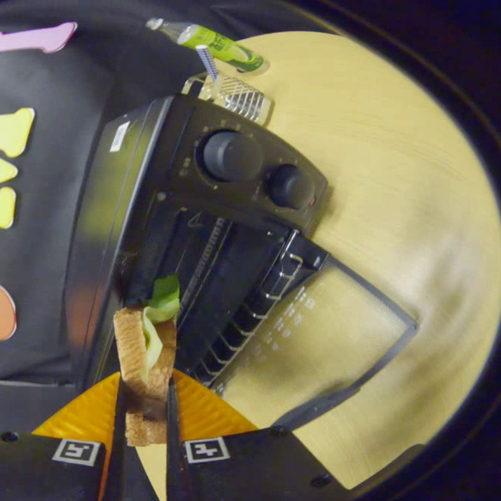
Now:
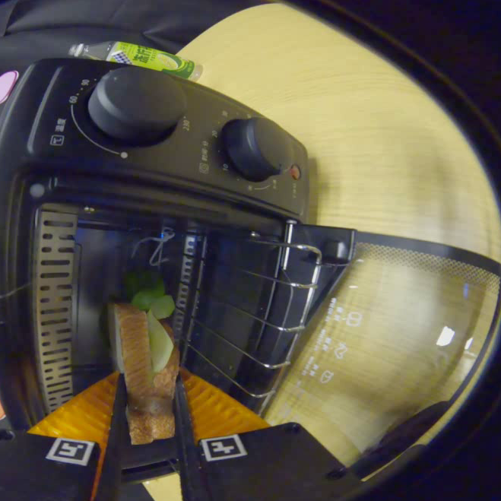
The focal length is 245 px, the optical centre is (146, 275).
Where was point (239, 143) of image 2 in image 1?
[281, 185]
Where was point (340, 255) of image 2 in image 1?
[314, 265]
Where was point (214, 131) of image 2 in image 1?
[268, 174]
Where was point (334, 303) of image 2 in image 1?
[302, 290]
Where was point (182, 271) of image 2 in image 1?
[211, 235]
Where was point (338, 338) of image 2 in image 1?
[299, 311]
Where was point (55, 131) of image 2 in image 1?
[183, 166]
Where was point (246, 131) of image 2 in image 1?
[289, 179]
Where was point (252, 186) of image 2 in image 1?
[278, 209]
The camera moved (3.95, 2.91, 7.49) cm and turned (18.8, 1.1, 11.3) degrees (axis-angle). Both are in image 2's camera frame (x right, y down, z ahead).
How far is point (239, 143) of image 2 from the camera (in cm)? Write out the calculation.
Match in image 1: (281, 185)
Lens distortion: too large to triangulate
Depth ≈ 8.9 cm
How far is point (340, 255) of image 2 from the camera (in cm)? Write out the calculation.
Match in image 1: (314, 265)
Lens distortion: too large to triangulate
Depth ≈ 9.6 cm
